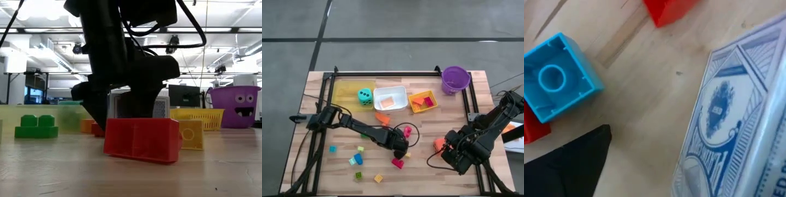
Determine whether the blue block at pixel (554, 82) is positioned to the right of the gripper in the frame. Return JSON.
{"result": false}

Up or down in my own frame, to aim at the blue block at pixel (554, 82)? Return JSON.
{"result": "up"}

